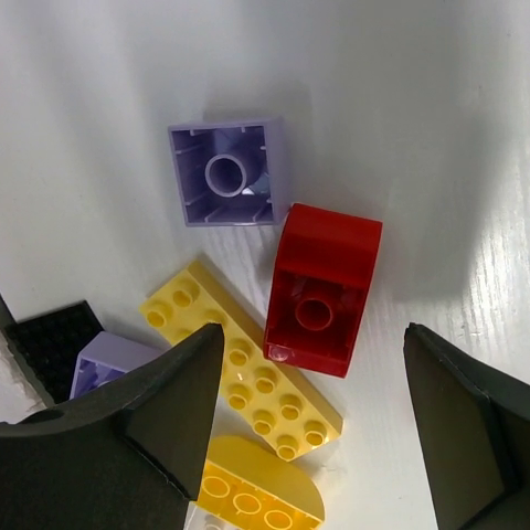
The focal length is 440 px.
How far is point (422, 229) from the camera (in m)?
0.151
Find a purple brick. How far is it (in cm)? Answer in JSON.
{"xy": [230, 171], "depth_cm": 13.7}
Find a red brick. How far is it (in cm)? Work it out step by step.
Location: (325, 289)
Opposite edges: (299, 366), (338, 212)
Apparent size = sqrt((338 - 299)^2 + (366 - 212)^2) = 159 px
Actual size ≈ 5.7 cm
Distance = focal length * actual size / apparent size = 440 * 5.7 / 159 = 15.8 cm
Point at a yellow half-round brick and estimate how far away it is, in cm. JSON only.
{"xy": [257, 496], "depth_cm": 19.0}
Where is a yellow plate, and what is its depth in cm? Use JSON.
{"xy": [244, 360], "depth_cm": 17.6}
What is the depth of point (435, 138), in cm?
13.8
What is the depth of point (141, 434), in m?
0.079
